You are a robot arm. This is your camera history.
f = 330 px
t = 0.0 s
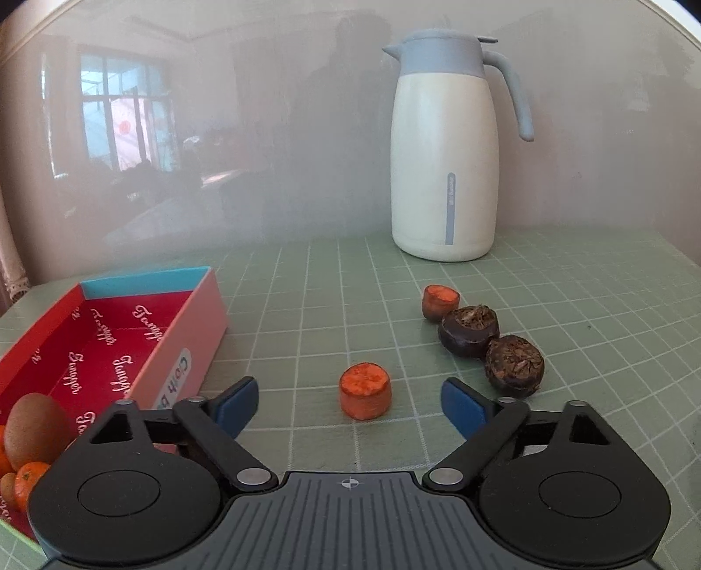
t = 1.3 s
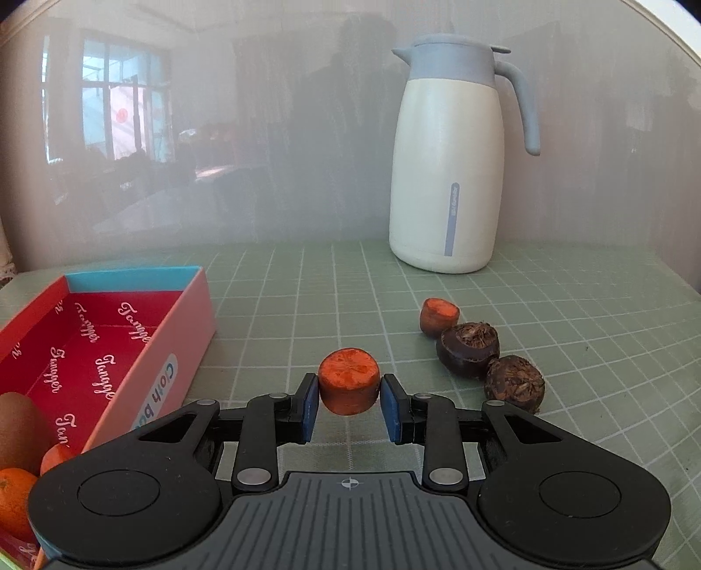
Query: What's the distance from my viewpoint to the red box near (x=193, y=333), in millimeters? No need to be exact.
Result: roughly 206 mm
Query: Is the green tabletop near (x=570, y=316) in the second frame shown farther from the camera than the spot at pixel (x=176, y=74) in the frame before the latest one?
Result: nope
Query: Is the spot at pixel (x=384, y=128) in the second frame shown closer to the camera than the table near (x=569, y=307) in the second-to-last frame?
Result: nope
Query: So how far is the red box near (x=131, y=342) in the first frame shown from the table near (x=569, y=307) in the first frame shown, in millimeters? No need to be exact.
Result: roughly 409 mm
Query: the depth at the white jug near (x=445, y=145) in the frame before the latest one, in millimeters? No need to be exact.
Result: roughly 289 mm
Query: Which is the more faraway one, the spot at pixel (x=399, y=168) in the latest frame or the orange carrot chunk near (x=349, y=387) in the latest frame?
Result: the spot at pixel (x=399, y=168) in the latest frame
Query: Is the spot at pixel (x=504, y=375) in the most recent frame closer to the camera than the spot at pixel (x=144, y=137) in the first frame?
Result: yep
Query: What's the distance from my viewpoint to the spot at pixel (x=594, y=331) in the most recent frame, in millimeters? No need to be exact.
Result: roughly 247 mm
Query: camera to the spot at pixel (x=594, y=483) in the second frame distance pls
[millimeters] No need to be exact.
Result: roughly 47 mm
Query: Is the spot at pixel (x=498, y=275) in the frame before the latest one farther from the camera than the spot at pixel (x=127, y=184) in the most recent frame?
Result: nope
